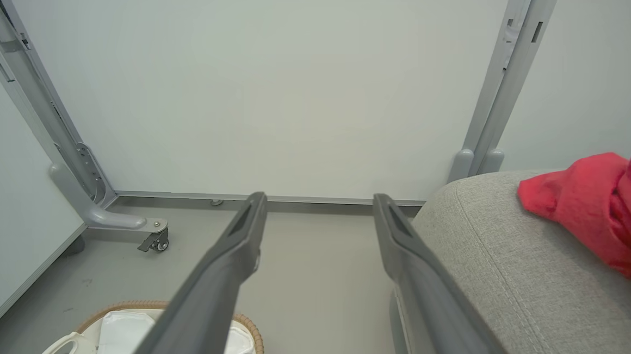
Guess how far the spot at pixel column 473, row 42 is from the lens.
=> Its depth is about 48.7 centimeters.
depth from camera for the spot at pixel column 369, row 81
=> It's roughly 53.9 centimeters from the lens.
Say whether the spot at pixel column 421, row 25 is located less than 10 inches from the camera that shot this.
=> Nope.
